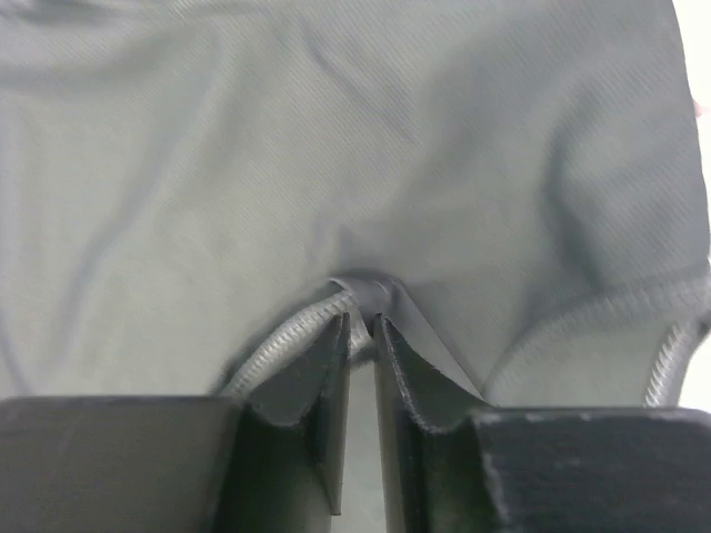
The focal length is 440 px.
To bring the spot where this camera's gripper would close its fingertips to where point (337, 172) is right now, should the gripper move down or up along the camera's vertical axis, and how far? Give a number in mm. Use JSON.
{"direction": "up", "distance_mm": 54}

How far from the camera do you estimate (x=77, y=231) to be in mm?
185

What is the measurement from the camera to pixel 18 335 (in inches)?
8.23

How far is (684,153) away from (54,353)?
267 mm

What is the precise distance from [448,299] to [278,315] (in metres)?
0.068

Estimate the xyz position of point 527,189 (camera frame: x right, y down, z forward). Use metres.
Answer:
(0.054, -0.028, 0.144)

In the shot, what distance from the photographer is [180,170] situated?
168 mm

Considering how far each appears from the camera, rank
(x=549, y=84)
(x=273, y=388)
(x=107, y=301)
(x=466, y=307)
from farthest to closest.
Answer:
1. (x=107, y=301)
2. (x=466, y=307)
3. (x=549, y=84)
4. (x=273, y=388)

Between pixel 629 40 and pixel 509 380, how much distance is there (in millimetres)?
116

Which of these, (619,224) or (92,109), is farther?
(92,109)

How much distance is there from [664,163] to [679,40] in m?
0.034

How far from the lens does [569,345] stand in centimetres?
15.3

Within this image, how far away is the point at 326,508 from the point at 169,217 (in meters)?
0.136

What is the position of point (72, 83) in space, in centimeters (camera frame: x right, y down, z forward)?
(-11.3, -7.4, 16.7)

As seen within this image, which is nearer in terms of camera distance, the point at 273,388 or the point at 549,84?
the point at 273,388

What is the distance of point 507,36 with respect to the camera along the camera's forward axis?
13.1 cm

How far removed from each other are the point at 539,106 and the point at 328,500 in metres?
0.124

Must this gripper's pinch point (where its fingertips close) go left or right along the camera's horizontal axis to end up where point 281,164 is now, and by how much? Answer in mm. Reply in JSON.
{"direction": "left", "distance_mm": 29}

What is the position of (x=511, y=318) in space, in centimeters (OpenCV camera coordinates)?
(5.3, 1.6, 15.6)

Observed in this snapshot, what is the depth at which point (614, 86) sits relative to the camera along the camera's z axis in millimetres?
128

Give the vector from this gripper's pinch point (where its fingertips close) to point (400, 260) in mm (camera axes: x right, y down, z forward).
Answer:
(14, -23, 9)

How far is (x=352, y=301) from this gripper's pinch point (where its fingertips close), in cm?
1.8

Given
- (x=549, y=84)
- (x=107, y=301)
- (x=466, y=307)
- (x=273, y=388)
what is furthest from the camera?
(x=107, y=301)

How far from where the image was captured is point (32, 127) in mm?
176

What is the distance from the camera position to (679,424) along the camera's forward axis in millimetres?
32

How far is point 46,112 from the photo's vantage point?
6.82 inches

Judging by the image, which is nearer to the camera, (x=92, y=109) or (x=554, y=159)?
(x=554, y=159)
